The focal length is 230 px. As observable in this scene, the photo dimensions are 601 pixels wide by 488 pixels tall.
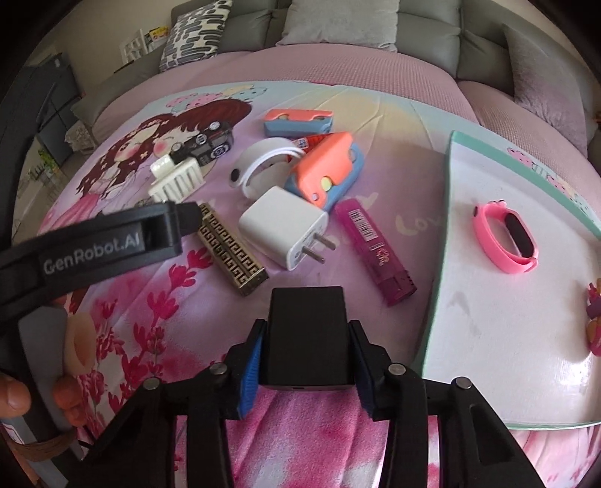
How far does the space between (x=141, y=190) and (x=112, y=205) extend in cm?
4.7

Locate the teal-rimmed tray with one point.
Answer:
[501, 325]

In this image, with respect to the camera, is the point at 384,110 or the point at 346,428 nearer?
the point at 346,428

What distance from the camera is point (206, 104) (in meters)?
0.28

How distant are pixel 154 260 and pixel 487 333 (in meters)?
0.18

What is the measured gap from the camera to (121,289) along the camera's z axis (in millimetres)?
147

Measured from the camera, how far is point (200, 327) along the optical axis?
5.16 inches

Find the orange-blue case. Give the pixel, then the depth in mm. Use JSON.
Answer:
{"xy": [323, 169], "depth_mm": 151}

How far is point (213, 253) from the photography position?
0.464ft

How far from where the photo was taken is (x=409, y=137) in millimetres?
200

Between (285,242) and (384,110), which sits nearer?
(285,242)

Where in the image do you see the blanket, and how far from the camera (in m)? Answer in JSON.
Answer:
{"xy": [301, 443], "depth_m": 0.095}

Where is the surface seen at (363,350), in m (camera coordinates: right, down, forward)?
(0.024, 0.035, 0.089)

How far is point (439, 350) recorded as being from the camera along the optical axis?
112 mm

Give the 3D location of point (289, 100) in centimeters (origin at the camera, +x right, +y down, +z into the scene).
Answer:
(-2.1, -22.1, 25.2)

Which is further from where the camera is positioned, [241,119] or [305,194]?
[241,119]

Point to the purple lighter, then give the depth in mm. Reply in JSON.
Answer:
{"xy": [376, 248], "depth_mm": 138}

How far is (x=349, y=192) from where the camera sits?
0.17m

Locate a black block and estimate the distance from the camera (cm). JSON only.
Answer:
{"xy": [307, 338], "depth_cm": 10.3}

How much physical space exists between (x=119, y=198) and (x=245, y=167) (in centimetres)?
19.6

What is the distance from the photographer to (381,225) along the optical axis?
156 millimetres

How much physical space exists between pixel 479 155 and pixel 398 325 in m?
0.19

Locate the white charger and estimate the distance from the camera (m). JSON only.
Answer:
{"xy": [282, 225], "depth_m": 0.135}
